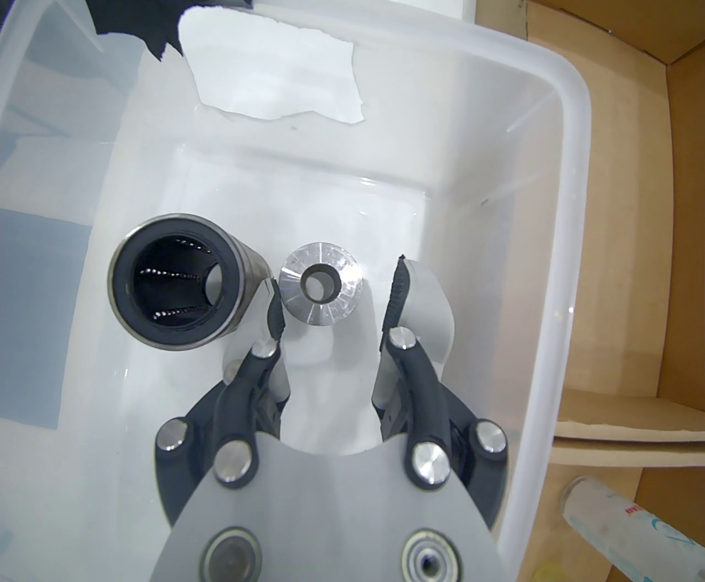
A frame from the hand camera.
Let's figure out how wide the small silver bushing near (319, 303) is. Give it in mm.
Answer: 38 mm
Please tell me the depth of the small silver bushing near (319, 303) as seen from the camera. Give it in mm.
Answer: 119 mm
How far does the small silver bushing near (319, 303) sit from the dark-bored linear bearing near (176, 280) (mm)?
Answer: 70 mm
